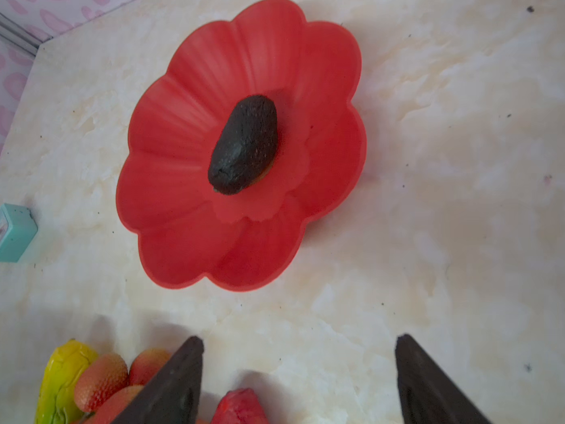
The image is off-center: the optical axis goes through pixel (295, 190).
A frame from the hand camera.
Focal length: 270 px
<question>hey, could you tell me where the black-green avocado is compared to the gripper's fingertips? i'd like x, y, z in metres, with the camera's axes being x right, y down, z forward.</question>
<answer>(-0.040, -0.088, 0.132)</answer>
